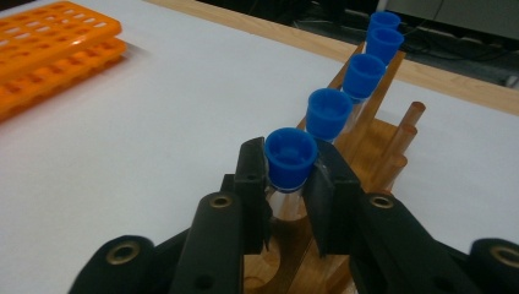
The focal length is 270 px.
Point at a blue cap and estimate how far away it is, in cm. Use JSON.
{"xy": [290, 146], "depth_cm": 9.1}
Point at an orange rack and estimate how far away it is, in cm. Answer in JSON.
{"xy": [60, 45], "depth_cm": 28.3}
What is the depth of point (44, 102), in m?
0.29
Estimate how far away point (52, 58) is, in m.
0.28
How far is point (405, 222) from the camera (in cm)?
6.1
